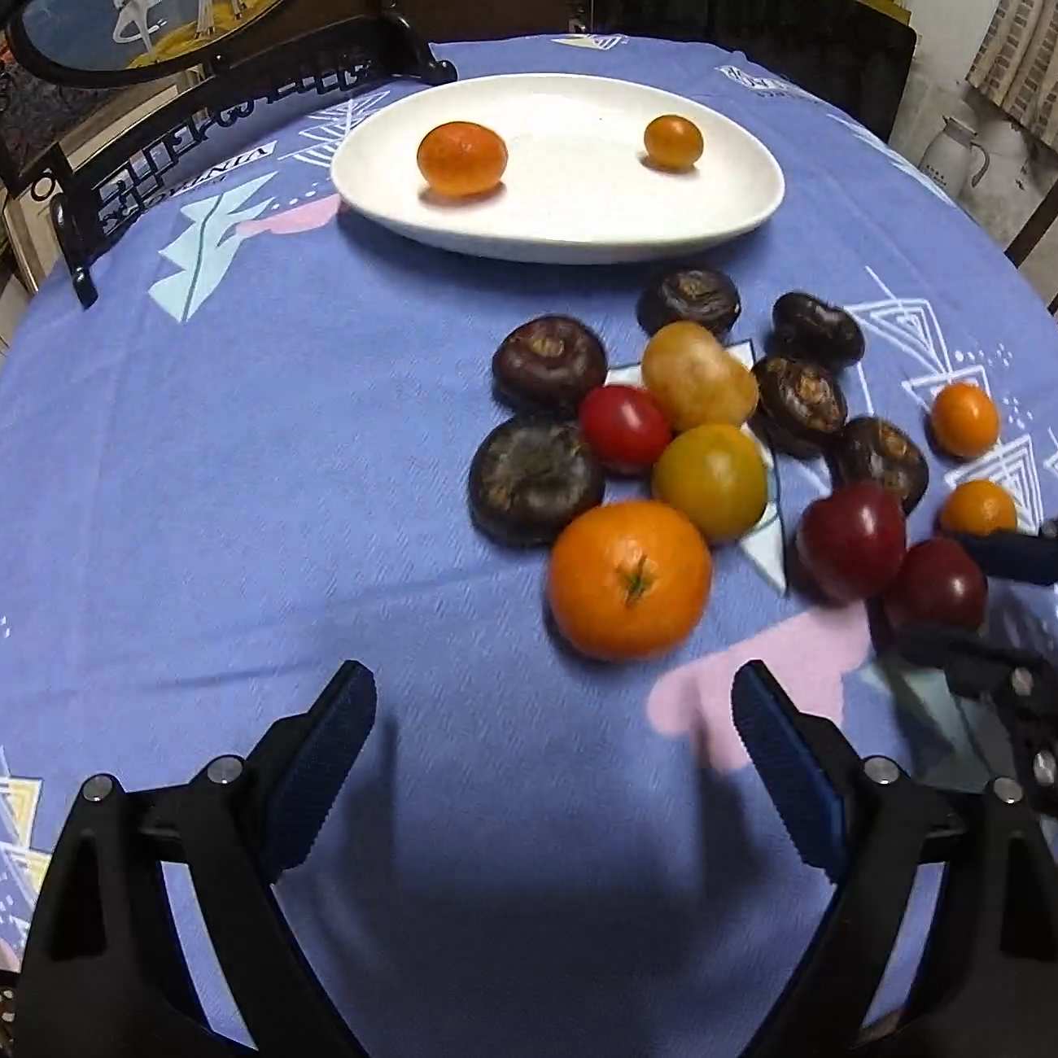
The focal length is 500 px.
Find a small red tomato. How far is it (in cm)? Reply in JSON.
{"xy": [625, 428], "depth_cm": 15.1}
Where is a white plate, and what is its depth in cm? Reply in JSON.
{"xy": [601, 220], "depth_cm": 21.4}
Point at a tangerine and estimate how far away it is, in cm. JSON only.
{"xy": [462, 157], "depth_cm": 18.5}
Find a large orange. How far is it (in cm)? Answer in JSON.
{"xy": [629, 579], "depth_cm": 11.7}
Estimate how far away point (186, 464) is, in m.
0.168
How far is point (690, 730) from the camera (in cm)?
13.7
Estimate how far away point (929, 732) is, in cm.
13.3
